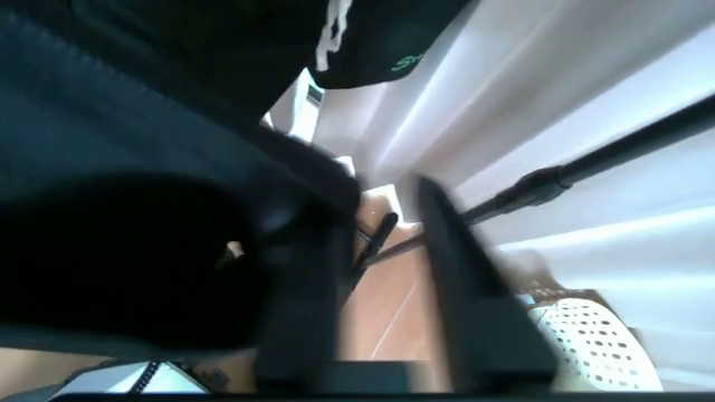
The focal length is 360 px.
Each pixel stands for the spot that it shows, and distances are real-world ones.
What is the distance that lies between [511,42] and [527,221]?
436 mm

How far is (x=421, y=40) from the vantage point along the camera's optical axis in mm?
518

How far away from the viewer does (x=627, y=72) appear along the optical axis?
43.4 cm

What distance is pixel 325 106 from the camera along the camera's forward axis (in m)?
0.872

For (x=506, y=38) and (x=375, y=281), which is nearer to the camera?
(x=506, y=38)

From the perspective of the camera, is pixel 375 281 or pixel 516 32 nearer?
pixel 516 32

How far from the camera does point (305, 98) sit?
3.171ft

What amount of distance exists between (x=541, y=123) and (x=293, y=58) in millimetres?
395

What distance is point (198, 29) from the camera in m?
0.358

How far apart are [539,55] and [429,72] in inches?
6.62

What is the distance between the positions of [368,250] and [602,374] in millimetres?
773

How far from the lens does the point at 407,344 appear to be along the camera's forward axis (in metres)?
1.147

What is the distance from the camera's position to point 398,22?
0.464m

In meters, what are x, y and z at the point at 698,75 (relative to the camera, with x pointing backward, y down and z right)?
(-0.431, -0.155, 0.410)

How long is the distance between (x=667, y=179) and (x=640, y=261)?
254 millimetres

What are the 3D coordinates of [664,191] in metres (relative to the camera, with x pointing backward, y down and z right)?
(-0.559, -0.020, 0.478)

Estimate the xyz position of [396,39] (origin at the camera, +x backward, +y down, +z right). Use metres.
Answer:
(-0.498, -0.227, 0.054)

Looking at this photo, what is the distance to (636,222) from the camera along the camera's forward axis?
63.4 centimetres

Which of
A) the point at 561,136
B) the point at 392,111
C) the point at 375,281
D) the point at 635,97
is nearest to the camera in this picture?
the point at 635,97

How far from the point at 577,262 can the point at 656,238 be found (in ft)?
0.810

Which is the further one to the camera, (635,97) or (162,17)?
(635,97)

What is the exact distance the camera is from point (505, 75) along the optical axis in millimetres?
610

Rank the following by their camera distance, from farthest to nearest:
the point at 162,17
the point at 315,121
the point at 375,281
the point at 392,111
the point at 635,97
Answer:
the point at 375,281, the point at 315,121, the point at 392,111, the point at 635,97, the point at 162,17
